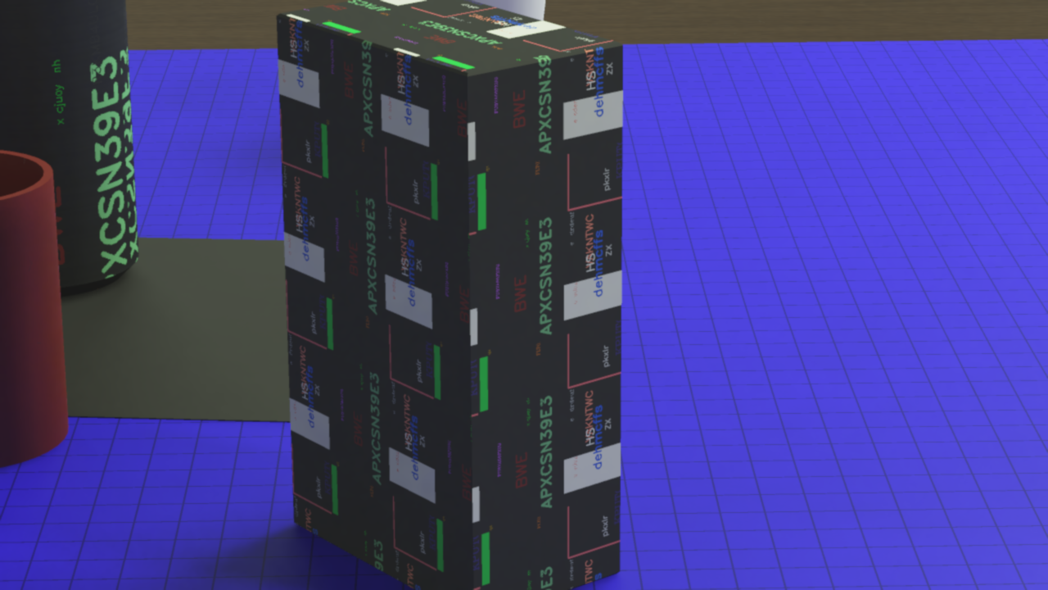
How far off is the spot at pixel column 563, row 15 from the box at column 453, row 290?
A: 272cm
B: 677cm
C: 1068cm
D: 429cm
D
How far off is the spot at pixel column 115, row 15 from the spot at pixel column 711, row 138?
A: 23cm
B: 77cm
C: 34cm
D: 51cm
C
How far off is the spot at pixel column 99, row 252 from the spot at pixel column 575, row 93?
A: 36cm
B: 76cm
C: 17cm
A
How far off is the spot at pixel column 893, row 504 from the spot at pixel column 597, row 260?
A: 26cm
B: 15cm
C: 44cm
B
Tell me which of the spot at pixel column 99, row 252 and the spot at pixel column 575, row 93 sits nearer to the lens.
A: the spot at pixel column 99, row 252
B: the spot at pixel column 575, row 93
B
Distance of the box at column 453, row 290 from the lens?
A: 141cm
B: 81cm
B
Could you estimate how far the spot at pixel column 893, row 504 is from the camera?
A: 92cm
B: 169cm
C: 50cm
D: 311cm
A
